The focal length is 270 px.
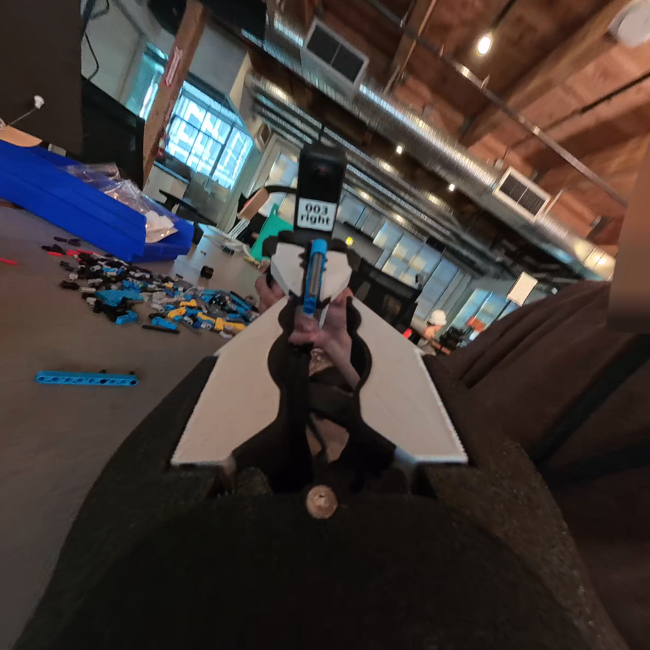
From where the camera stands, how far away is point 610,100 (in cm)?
250.5

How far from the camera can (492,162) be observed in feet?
12.86

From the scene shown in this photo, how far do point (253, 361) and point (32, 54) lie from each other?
0.65 meters

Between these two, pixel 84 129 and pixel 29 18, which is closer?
pixel 29 18

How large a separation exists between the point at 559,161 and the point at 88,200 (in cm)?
481.8

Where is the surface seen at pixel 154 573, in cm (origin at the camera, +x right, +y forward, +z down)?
(-2.7, 4.3, 3.9)

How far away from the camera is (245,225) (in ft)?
5.86

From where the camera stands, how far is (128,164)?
157.2cm

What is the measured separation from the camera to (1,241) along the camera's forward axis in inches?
14.78

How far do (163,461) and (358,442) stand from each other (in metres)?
0.05

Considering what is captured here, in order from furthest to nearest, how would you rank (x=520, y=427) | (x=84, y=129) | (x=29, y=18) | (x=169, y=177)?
(x=169, y=177) > (x=84, y=129) > (x=29, y=18) > (x=520, y=427)

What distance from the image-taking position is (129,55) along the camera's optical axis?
4168mm

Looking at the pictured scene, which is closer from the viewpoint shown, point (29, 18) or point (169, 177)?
point (29, 18)

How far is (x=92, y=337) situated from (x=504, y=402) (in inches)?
17.81

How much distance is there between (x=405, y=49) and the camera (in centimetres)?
279.0

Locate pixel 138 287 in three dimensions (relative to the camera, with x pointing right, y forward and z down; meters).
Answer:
(-0.317, 0.462, -0.063)

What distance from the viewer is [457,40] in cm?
273.7
